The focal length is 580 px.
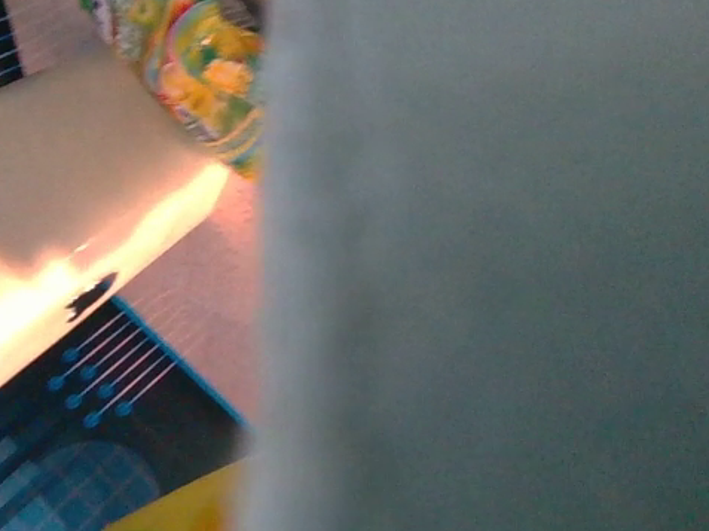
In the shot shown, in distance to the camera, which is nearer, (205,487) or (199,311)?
(205,487)

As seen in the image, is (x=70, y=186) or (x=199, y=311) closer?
(x=70, y=186)

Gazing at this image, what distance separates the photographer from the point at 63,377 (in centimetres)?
77.5

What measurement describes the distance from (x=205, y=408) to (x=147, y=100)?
56.1cm

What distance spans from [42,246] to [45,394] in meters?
0.559

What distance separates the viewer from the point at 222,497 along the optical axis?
0.071 metres

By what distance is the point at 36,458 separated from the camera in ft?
2.360

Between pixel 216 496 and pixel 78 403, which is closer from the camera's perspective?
pixel 216 496

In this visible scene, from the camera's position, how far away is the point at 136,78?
1.158ft

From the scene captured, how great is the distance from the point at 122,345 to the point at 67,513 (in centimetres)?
22.8

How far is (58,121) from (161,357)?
56.2cm

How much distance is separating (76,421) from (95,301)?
0.469m

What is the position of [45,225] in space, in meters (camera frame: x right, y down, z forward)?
(-0.165, -0.021, 0.299)

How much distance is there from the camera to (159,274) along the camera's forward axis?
2.024ft

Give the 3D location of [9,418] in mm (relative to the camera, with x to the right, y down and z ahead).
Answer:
(-451, 201, 730)

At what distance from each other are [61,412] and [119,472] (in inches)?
4.44

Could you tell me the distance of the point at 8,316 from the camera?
11.26 inches

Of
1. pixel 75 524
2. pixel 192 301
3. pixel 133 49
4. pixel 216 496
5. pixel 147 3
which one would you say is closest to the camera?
pixel 216 496

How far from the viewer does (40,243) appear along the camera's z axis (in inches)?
11.63

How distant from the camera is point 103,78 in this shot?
345mm

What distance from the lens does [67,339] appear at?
0.802 meters

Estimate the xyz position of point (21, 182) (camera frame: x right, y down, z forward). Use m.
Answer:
(-0.180, -0.045, 0.300)

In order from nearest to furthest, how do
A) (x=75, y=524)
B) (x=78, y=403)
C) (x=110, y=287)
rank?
(x=110, y=287)
(x=75, y=524)
(x=78, y=403)
